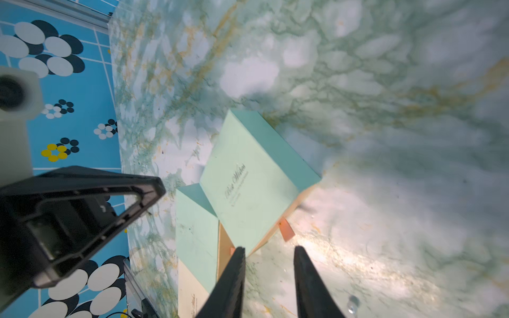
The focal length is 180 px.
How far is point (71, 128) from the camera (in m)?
0.51
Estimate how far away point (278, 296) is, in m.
0.18
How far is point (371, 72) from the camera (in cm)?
11.6
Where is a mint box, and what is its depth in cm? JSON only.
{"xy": [257, 180], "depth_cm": 13.7}
